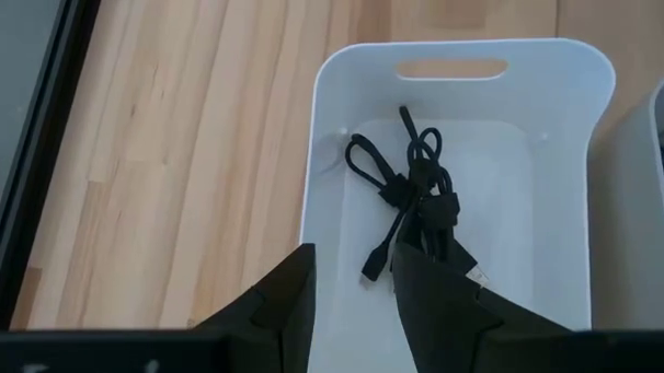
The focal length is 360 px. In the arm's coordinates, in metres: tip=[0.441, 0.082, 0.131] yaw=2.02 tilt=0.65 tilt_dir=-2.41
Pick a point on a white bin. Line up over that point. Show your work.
White bin: at (569, 77)
Spot straight below the gripper: (381, 280)
Gap right in the image ~ 0.100 m
Gap up in the image ~ 0.095 m
Image right, in the arm's axes = (cos(yaw), sin(yaw)) = (cos(2.02), sin(2.02)) = (-0.434, 0.901)
Image up, in the arm's axes = (-sin(yaw), cos(yaw)) = (-0.901, -0.434)
Move = gap right * image right + gap up * image up = 0.100 * (-0.434, 0.901) + 0.095 * (-0.901, -0.434) = (-0.129, 0.049) m
Target = tip + move = (0.441, 0.082) + (-0.129, 0.049) = (0.312, 0.131) m
Distance to move = sqrt((-0.129)**2 + 0.049**2) = 0.138 m
Lined up before moving (within 0.02 m)? 0.138 >= 0.02, so no
